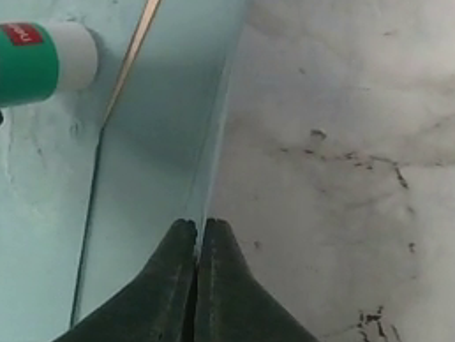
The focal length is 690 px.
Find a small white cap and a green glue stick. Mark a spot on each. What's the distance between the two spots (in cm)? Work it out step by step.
Small white cap: at (78, 57), depth ~ 17.0 cm
Green glue stick: at (20, 60), depth ~ 15.3 cm
Offset in the image plane ~ 1.0 cm
Depth offset = 17.0 - 15.3 = 1.7 cm
Total distance = sqrt(offset in the image plane**2 + depth offset**2) = sqrt(1.0**2 + 1.7**2) = 2.0 cm
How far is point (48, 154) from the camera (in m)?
0.185
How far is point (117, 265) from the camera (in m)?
0.177
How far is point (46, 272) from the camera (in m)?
0.185
